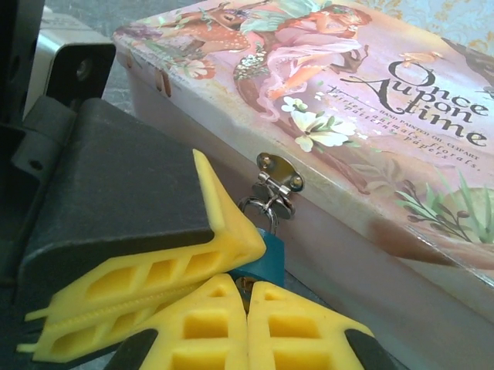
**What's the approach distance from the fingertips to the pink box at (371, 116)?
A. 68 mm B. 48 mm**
A.

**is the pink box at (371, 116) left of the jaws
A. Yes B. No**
B.

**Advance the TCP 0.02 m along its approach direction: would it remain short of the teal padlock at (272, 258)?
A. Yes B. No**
B.

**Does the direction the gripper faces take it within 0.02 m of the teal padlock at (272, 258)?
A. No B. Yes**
B.

